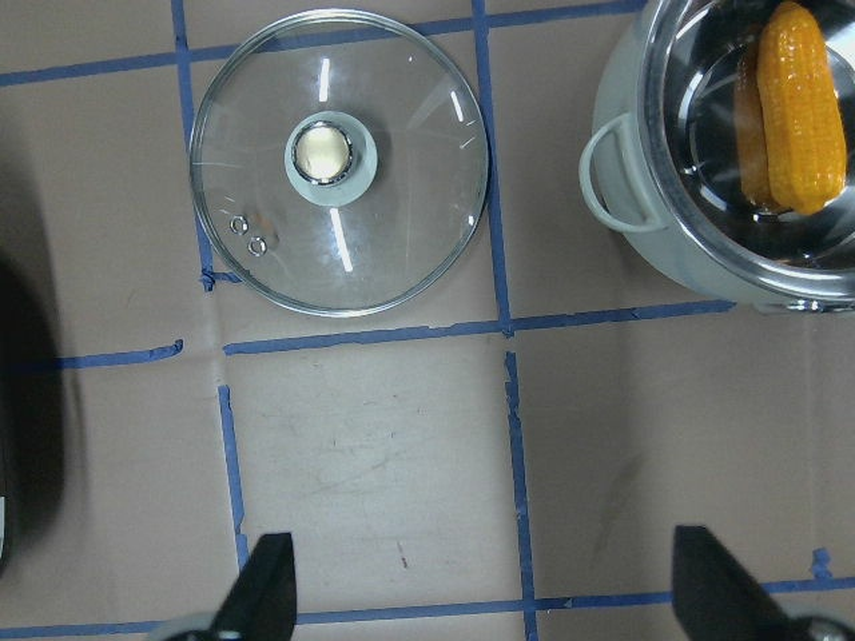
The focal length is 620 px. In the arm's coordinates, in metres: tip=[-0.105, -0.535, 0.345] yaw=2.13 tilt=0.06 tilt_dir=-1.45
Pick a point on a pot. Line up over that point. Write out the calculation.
Pot: at (629, 202)
Where the gripper would land: (470, 358)
Gap right in the picture ≈ 0.099 m
Gap up in the picture ≈ 0.114 m
Picture right, in the arm's axes = (cos(yaw), sin(yaw)) = (cos(2.13), sin(2.13)) = (-0.531, 0.848)
Picture up, in the arm's axes = (-sin(yaw), cos(yaw)) = (-0.848, -0.531)
Move = gap right · picture right + gap up · picture up = 0.099 · (-0.531, 0.848) + 0.114 · (-0.848, -0.531) = (-0.149, 0.023) m
New position = tip + move = (-0.105, -0.535) + (-0.149, 0.023) = (-0.254, -0.512) m
Distance to move = √((-0.149)² + 0.023²) = 0.151 m
Lined up before moving (within 0.02 m)? 0.151 ≥ 0.02, so no
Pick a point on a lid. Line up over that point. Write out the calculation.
Lid: at (400, 227)
Where the gripper would land: (470, 358)
Gap right in the picture ≈ -0.055 m
Gap up in the picture ≈ 0.108 m
Picture right, in the arm's axes = (cos(yaw), sin(yaw)) = (cos(2.13), sin(2.13)) = (-0.531, 0.848)
Picture up, in the arm's axes = (-sin(yaw), cos(yaw)) = (-0.848, -0.531)
Move = gap right · picture right + gap up · picture up = -0.055 · (-0.531, 0.848) + 0.108 · (-0.848, -0.531) = (-0.062, -0.104) m
New position = tip + move = (-0.105, -0.535) + (-0.062, -0.104) = (-0.167, -0.639) m
Distance to move = √((-0.062)² + (-0.104)²) = 0.121 m
Lined up before moving (within 0.02 m)? 0.121 ≥ 0.02, so no
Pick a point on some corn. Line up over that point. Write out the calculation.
Corn: at (800, 107)
Where the gripper would land: (470, 358)
Gap right in the picture ≈ 0.212 m
Gap up in the picture ≈ 0.174 m
Picture right, in the arm's axes = (cos(yaw), sin(yaw)) = (cos(2.13), sin(2.13)) = (-0.531, 0.848)
Picture up, in the arm's axes = (-sin(yaw), cos(yaw)) = (-0.848, -0.531)
Move = gap right · picture right + gap up · picture up = 0.212 · (-0.531, 0.848) + 0.174 · (-0.848, -0.531) = (-0.260, 0.087) m
New position = tip + move = (-0.105, -0.535) + (-0.260, 0.087) = (-0.365, -0.448) m
Distance to move = √((-0.260)² + 0.087²) = 0.274 m
Lined up before moving (within 0.02 m)? 0.274 ≥ 0.02, so no
